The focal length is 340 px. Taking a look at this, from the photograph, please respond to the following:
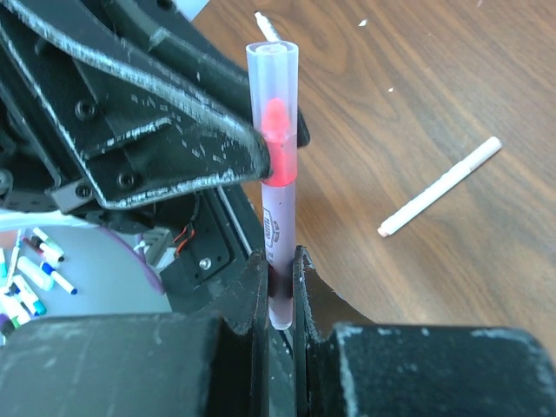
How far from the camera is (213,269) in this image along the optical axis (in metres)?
0.401

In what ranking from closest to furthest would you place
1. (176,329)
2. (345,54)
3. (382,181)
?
(176,329) → (382,181) → (345,54)

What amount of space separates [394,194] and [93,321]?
31.1cm

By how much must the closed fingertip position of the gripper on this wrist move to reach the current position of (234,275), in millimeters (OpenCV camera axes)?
(-57, 53, 243)

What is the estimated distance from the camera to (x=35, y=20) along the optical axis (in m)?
0.100

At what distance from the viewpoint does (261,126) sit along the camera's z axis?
0.094 m

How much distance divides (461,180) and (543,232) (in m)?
0.071

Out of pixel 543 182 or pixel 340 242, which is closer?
pixel 543 182

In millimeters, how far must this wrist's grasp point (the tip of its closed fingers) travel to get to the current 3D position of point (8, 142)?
189

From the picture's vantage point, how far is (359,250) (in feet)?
1.076

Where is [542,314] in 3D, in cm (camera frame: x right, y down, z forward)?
(19.2, 7.5, 25.1)

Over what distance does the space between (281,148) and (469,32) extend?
304mm

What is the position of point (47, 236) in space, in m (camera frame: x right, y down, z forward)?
(-0.422, 0.040, 0.600)

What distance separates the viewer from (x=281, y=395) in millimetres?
344

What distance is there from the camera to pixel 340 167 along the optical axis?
1.151 ft

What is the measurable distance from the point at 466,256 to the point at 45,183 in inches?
12.74

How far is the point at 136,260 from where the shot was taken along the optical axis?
47.7 centimetres

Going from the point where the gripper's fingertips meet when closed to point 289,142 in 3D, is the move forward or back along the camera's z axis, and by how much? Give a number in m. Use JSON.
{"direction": "back", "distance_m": 0.051}

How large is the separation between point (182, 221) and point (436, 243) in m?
0.279

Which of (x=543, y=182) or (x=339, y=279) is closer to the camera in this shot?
(x=543, y=182)

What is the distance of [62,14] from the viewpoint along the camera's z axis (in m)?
0.102

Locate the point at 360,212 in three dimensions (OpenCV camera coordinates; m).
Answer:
(0.073, -0.002, 0.334)

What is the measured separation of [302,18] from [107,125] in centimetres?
35.0

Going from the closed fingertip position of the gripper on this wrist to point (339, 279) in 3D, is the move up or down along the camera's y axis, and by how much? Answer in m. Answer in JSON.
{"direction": "down", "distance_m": 0.046}

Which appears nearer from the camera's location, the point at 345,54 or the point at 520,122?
the point at 520,122

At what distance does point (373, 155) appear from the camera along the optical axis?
335 millimetres

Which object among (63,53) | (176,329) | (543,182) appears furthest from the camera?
(543,182)
